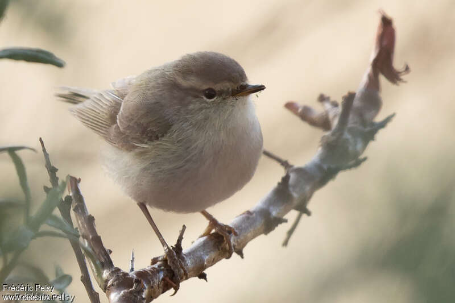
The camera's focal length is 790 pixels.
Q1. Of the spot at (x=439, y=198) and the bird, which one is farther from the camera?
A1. the bird

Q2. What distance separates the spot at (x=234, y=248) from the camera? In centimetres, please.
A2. 22.7 cm

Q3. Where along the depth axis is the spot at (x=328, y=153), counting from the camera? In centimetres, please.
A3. 24.4 cm

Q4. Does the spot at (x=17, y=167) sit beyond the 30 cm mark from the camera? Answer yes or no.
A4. no

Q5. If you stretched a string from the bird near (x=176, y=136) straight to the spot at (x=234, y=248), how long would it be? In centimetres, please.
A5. 3.9 cm

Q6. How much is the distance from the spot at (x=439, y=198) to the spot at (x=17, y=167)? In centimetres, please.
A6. 7.8 cm

